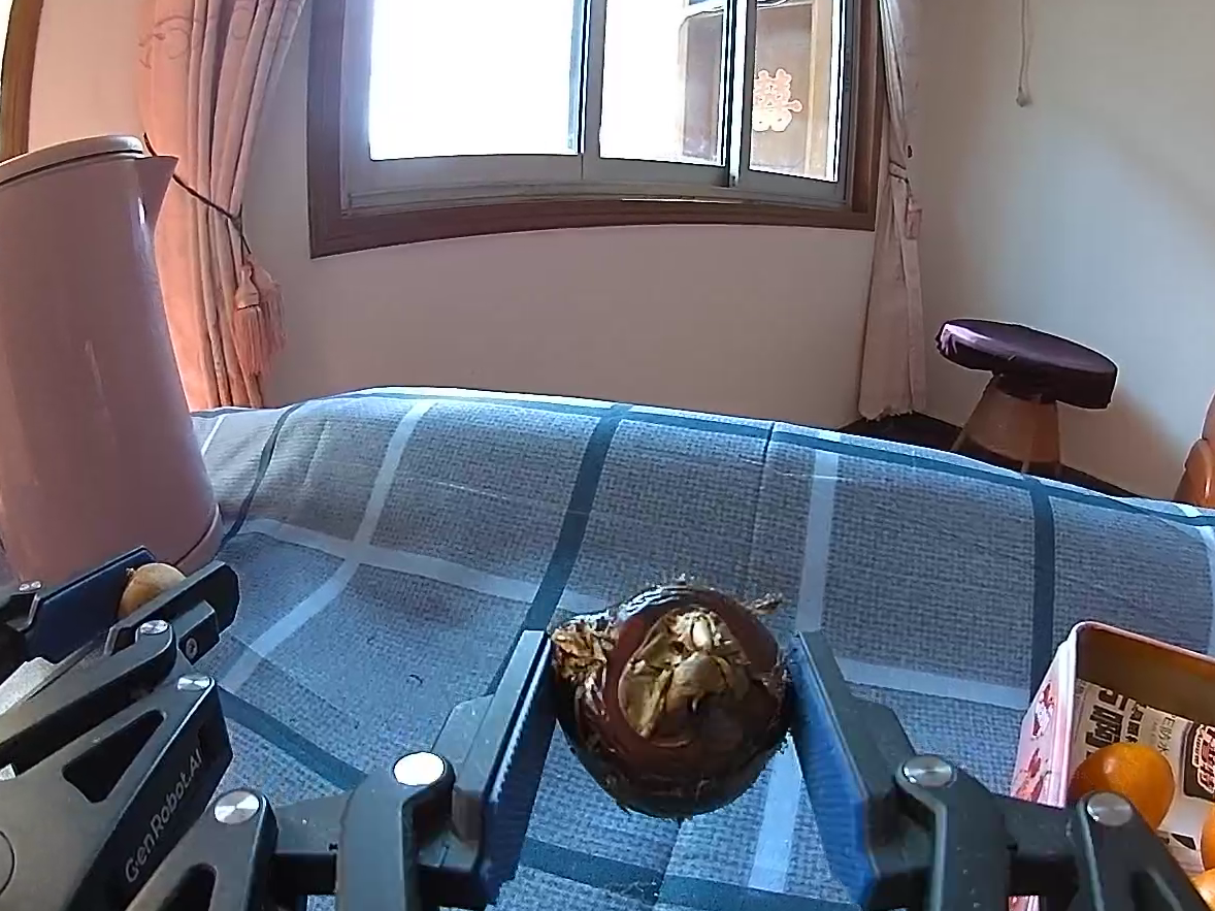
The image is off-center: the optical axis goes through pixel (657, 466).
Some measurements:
position of the pink kettle wrt camera, x right, y up, z backward, units cm?
-26.0, -0.4, -22.1

